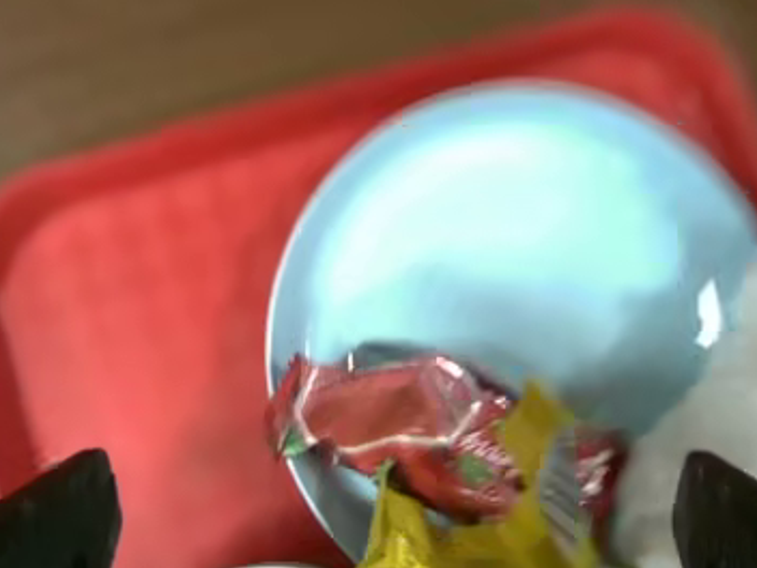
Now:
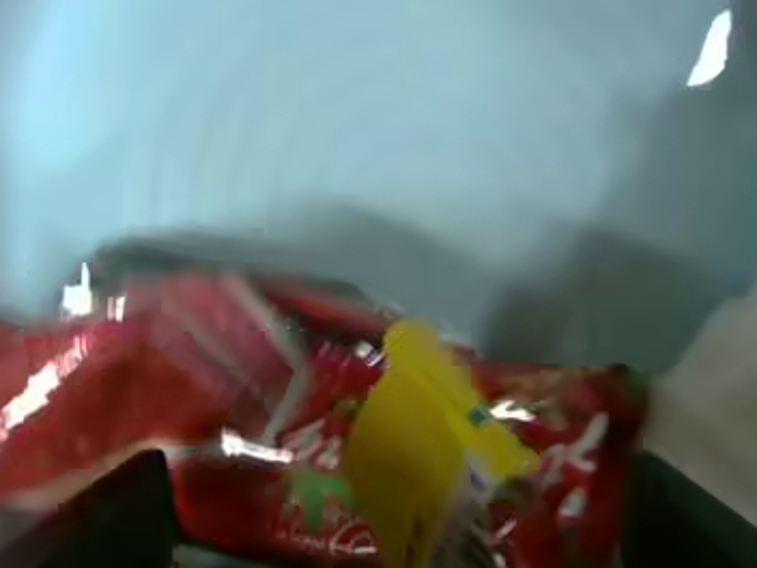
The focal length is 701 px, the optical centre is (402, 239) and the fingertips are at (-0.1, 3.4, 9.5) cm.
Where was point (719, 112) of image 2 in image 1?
[671, 310]
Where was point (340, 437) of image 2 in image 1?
[489, 441]
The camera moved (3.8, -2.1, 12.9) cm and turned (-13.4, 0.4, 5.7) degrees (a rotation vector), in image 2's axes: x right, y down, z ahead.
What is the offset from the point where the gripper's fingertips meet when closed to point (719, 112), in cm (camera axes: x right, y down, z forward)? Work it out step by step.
In image 1: (671, 310)
Lens distortion: small
Without the rotation = (671, 310) rotated by (13.4, -0.4, -5.7) degrees = (665, 118)
Parallax in x = 665 - 719 = -54 px
Pixels from centre = 665 - 402 = 263 px
Depth = (focal length × move right - pixels from centre × move ahead) / parallax = (701 × 3.8 - 263 × 12.9) / (-54) = (2663.8 - 3392.7) / (-54) = -728.9 / (-54) = 13.5 cm
Right of the camera = (x - centre x) × depth / focal length = (719 - 402) × 13.5 / 701 = 6.1 cm
Down from the camera = (y - centre y) × depth / focal length = (112 - 239) × 13.5 / 701 = -2.4 cm
Offset = (right, down, depth) - fingertips = (6.1, -2.4, 13.5) - (-0.1, 3.4, 9.5) = (6.2, -5.8, 4.0) cm
If I closed now, would that point be between the fingertips? no
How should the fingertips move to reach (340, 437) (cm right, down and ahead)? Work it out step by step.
In image 1: (489, 441)
Lens distortion: small
Without the rotation = (489, 441) rotated by (13.4, -0.4, -5.7) degrees = (492, 263)
Parallax in y = 263 - 437 = -174 px
Pixels from centre = 263 - 239 = 24 px
Depth = (focal length × move down - pixels from centre × move ahead) / parallax = (701 × (-2.1) - 24 × 12.9) / (-174) = (-1472.1 - 309.6) / (-174) = -1781.7 / (-174) = 10.2 cm
Right of the camera = (x - centre x) × depth / focal length = (340 - 402) × 10.2 / 701 = -0.9 cm
Down from the camera = (y - centre y) × depth / focal length = (437 - 239) × 10.2 / 701 = 2.9 cm
Offset = (right, down, depth) - fingertips = (-0.9, 2.9, 10.2) - (-0.1, 3.4, 9.5) = (-0.8, -0.5, 0.7) cm
If I closed now, would that point be between the fingertips? maybe
